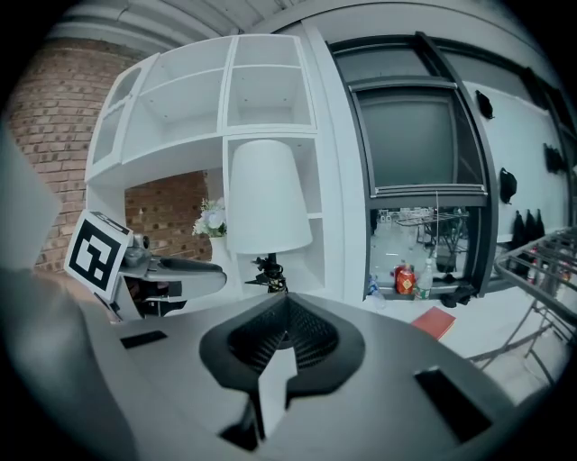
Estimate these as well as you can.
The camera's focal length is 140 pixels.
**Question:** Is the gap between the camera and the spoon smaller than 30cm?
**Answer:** spoon not found

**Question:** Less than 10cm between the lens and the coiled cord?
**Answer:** no coiled cord in view

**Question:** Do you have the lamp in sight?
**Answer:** yes

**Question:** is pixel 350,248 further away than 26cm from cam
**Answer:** yes

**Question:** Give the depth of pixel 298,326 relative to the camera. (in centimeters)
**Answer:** 8.7cm

